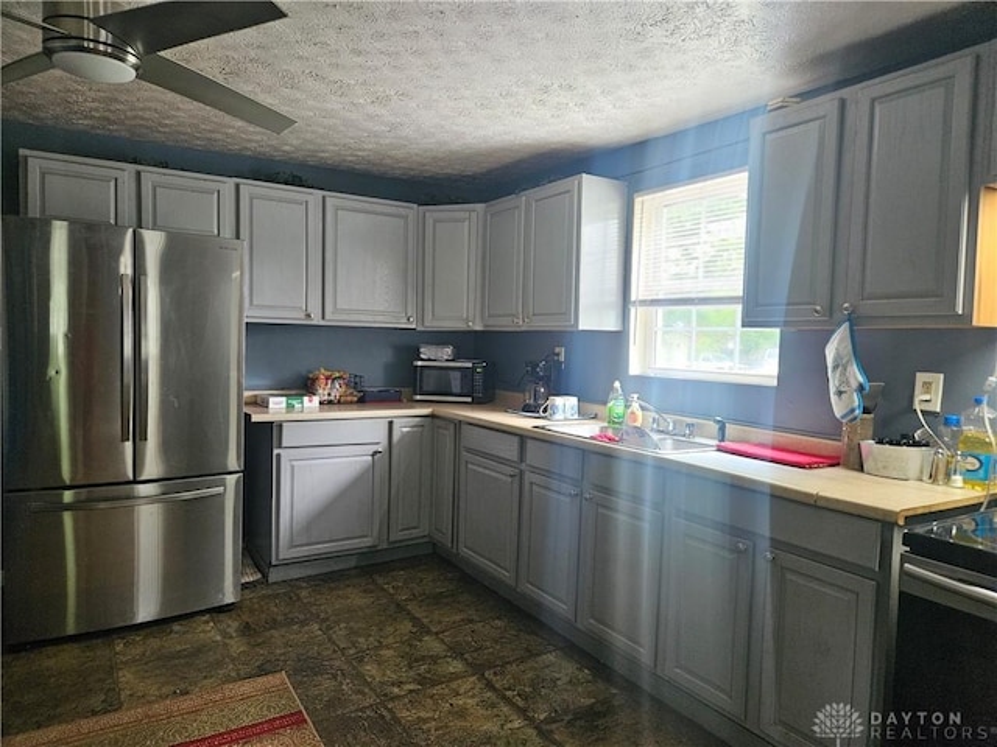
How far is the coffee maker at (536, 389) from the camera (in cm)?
378.7
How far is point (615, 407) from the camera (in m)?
3.195
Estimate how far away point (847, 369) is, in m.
2.145
